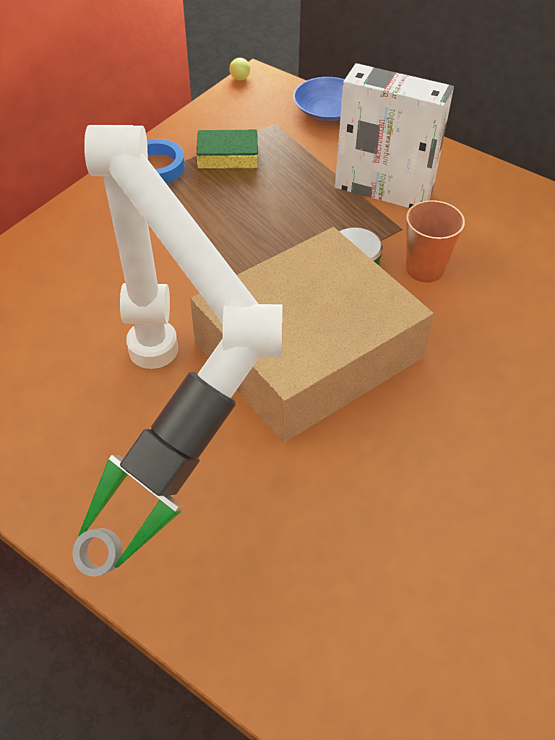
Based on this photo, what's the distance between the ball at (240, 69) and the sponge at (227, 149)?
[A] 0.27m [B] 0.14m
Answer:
A
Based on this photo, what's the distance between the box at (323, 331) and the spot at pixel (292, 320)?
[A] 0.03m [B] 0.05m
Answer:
B
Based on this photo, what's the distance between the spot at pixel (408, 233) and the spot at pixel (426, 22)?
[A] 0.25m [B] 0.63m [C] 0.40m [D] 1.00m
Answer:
B
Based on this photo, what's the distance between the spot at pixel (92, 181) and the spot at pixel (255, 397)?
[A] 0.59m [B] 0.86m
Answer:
A
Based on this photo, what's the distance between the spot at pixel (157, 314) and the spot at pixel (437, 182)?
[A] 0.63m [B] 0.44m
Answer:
A
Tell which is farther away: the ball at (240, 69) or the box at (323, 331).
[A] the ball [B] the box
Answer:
A
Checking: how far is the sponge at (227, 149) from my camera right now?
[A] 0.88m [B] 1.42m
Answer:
B
